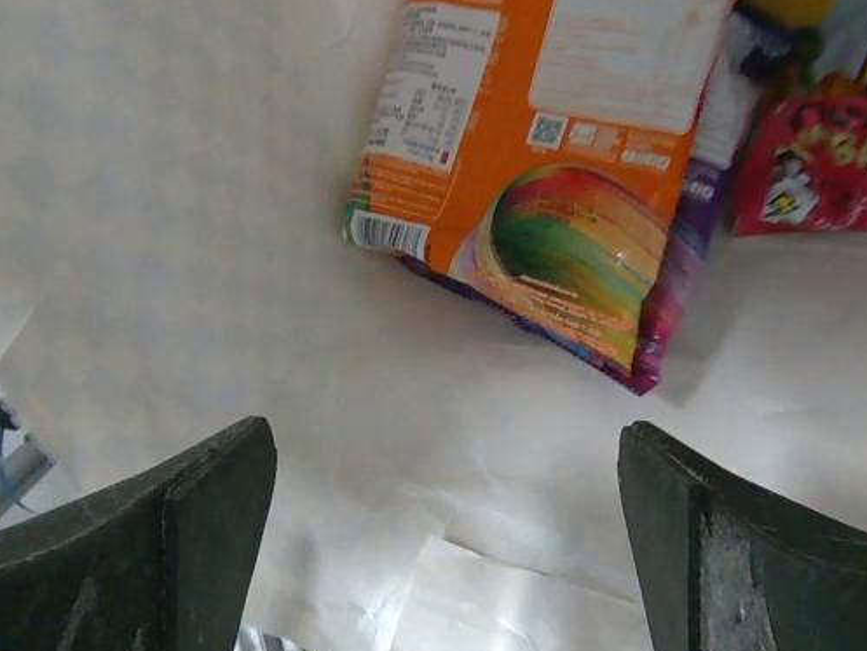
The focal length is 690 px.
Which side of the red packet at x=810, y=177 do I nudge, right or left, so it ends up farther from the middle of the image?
left
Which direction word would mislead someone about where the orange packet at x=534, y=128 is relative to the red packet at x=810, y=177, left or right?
right
